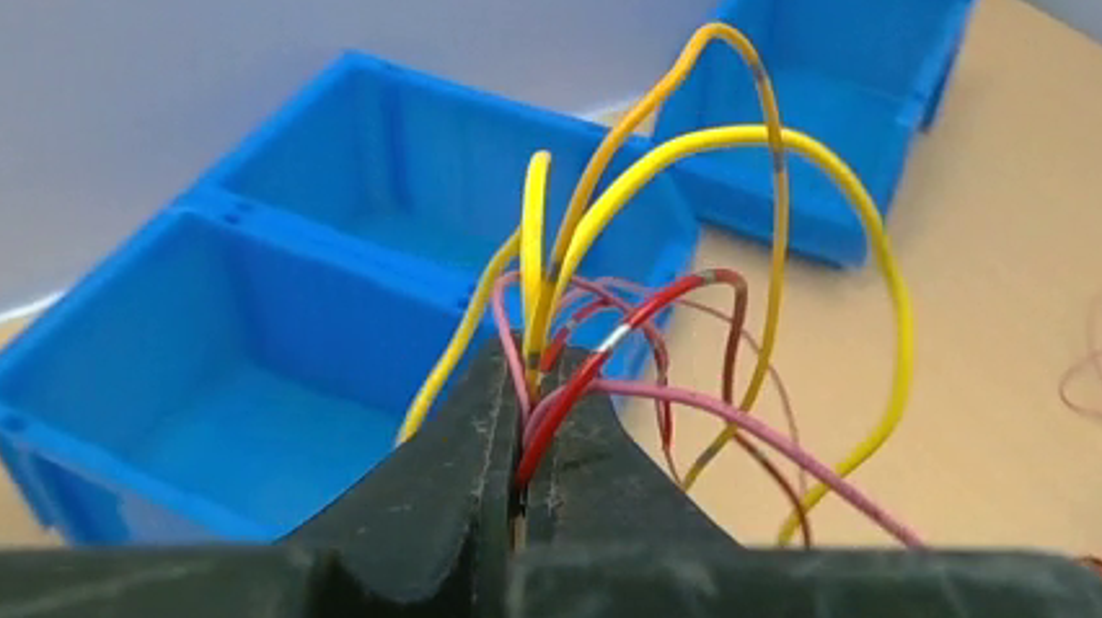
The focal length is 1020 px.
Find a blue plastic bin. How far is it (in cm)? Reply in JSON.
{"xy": [223, 376], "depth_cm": 56.5}
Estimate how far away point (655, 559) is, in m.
0.03
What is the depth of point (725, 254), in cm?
65.8
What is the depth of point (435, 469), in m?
0.10
